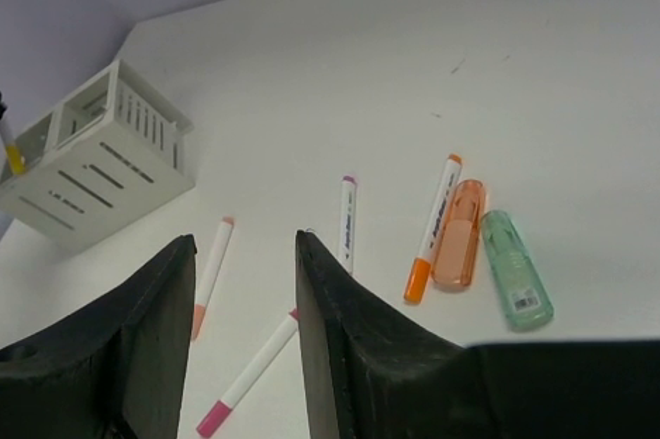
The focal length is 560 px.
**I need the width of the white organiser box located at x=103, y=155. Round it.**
0.22 meters

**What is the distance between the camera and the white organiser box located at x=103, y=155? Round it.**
0.58 meters

